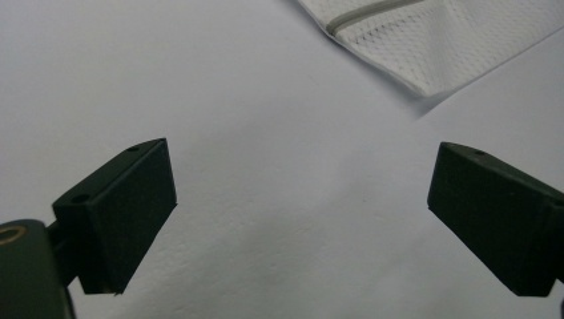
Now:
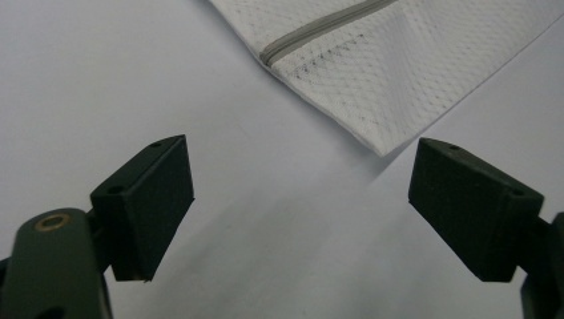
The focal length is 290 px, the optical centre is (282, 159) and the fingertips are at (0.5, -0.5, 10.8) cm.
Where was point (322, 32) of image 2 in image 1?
[377, 12]
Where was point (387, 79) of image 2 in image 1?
[432, 46]
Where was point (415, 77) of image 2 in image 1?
[454, 49]
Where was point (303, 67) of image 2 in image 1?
[361, 36]
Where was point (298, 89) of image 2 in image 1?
[357, 51]
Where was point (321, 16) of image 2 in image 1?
[376, 1]
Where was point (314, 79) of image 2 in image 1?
[370, 44]
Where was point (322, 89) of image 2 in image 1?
[377, 51]
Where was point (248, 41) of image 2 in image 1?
[316, 16]
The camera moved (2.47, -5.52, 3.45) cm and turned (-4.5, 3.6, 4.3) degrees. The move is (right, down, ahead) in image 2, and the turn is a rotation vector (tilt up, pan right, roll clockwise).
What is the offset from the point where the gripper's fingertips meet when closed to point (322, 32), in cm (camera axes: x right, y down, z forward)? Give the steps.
Match in image 1: (377, 12)
Lens distortion: small
Without the rotation = (377, 12) rotated by (4.5, -3.6, -4.3) degrees = (349, -21)
Shift in y = -21 - 32 = -53 px
Pixels from centre = -21 - 159 = -180 px
Depth = (focal length * move down - pixels from centre * move ahead) / shift = (290 * (-5.52) - (-180) * 3.45) / (-53) = (-1600.8 - (-621)) / (-53) = -979.8 / (-53) = 18.5 cm
Right of the camera = (x - centre x) * depth / focal length = (322 - 282) * 18.5 / 290 = 2.6 cm
Down from the camera = (y - centre y) * depth / focal length = (32 - 159) * 18.5 / 290 = -8.1 cm
Offset = (right, down, depth) - fingertips = (2.6, -8.1, 18.5) - (0.5, -0.5, 10.8) = (2.1, -7.6, 7.7) cm
Between the fingers? no
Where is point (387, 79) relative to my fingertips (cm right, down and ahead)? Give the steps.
Match in image 1: (432, 46)
Lens distortion: small
Without the rotation = (432, 46) rotated by (4.5, -3.6, -4.3) degrees = (405, 12)
Shift in y = 12 - 79 = -67 px
Pixels from centre = 12 - 159 = -147 px
Depth = (focal length * move down - pixels from centre * move ahead) / shift = (290 * (-5.52) - (-147) * 3.45) / (-67) = (-1600.8 - (-507.15)) / (-67) = -1093.65 / (-67) = 16.3 cm
Right of the camera = (x - centre x) * depth / focal length = (387 - 282) * 16.3 / 290 = 5.9 cm
Down from the camera = (y - centre y) * depth / focal length = (79 - 159) * 16.3 / 290 = -4.5 cm
Offset = (right, down, depth) - fingertips = (5.9, -4.5, 16.3) - (0.5, -0.5, 10.8) = (5.4, -4.0, 5.5) cm
Between the fingers? no
